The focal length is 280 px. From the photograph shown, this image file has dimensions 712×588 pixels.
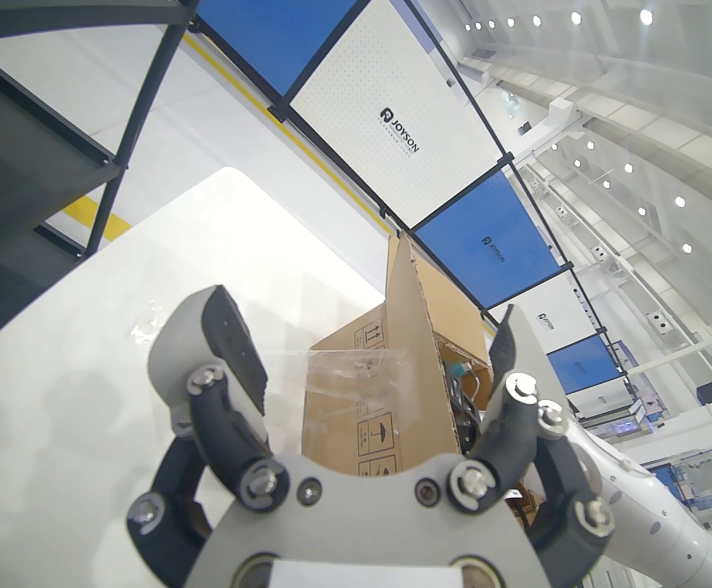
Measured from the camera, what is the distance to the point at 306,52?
1.91 metres

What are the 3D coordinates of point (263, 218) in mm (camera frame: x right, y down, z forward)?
(-172, -140, 525)

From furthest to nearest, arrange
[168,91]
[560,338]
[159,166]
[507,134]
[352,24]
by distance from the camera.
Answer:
[507,134] > [560,338] > [352,24] > [168,91] > [159,166]

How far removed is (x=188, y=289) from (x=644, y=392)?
20.783 ft

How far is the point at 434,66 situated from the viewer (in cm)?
191.1

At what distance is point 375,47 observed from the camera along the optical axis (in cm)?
185.3

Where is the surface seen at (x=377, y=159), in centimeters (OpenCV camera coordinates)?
(18.8, -114.7, 237.6)

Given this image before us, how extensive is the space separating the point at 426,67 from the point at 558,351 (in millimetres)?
3911

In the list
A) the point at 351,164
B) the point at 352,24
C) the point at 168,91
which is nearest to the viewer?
the point at 168,91

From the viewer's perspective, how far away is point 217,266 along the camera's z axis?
0.41m

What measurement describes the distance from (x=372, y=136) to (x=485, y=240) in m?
1.54

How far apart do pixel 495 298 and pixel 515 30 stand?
5849mm

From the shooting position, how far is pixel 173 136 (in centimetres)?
135.4

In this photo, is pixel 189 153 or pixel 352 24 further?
pixel 352 24

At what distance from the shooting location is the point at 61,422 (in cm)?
22.0

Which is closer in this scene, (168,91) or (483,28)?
(168,91)

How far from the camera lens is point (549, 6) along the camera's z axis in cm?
406.4

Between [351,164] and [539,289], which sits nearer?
[351,164]

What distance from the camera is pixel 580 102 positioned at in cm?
449.4

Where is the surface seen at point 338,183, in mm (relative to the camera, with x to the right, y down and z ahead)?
(-148, -961, 2454)

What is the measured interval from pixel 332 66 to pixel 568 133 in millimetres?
5231

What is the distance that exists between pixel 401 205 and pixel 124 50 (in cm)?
212.7

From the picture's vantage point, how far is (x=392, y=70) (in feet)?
6.37
